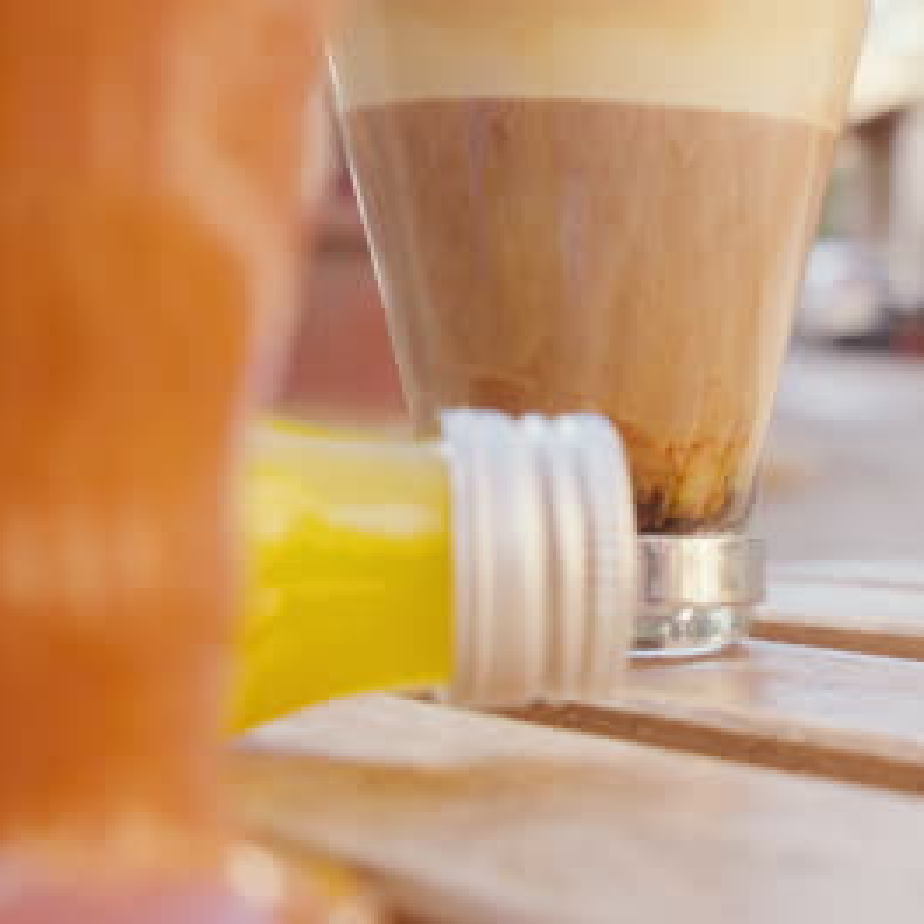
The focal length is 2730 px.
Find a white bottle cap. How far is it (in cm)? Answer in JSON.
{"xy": [540, 558], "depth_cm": 35.4}
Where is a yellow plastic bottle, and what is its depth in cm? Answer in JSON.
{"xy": [435, 565], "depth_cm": 36.6}
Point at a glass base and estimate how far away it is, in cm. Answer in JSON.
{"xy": [694, 593], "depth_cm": 45.9}
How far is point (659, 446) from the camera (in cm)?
45.3
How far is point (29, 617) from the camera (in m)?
0.293
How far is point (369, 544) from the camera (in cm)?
37.0
